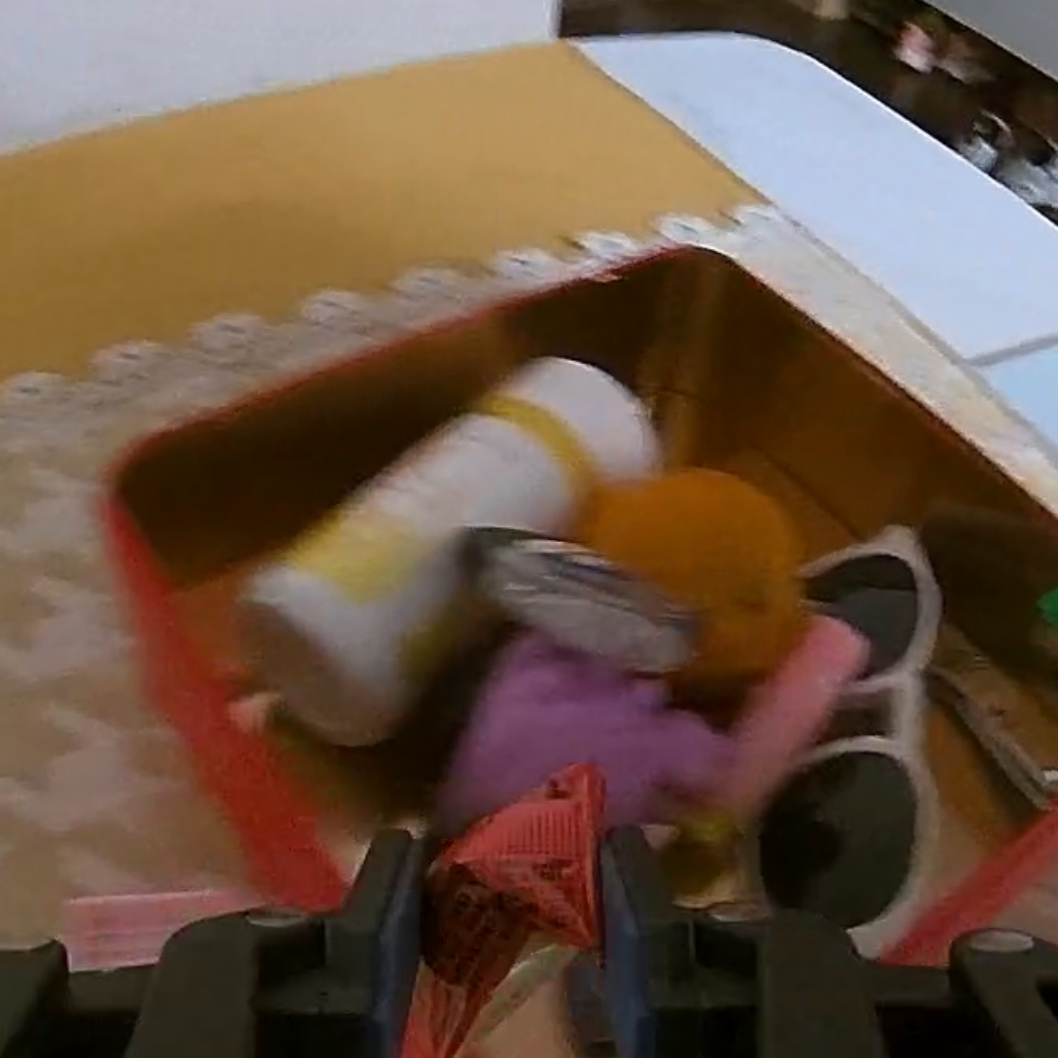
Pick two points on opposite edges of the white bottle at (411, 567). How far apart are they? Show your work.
Physical span ≈ 11.2 cm
Opposite edges: (276, 697), (609, 378)
Apparent span = √((609 − 276)² + (697 − 378)²) = 461 px
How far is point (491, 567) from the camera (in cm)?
23.0
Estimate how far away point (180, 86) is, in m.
1.149
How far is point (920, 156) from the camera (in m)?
0.506
